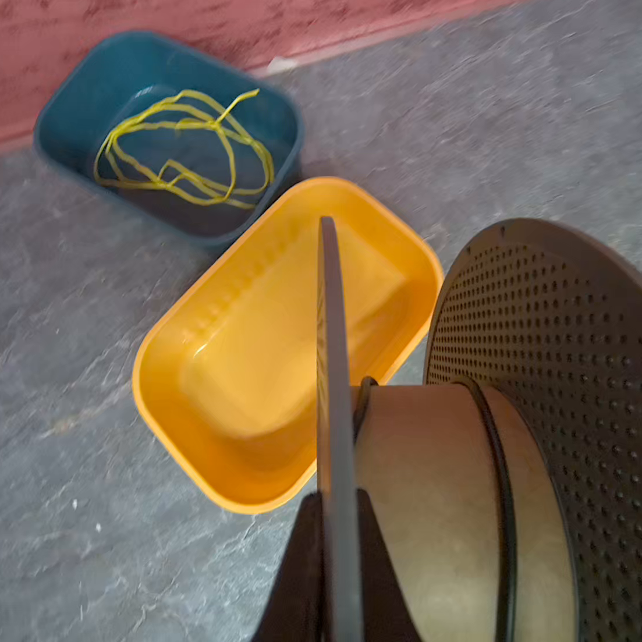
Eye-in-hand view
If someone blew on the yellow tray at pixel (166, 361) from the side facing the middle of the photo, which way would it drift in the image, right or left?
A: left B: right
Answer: A
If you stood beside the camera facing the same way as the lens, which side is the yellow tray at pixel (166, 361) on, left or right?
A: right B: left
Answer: B
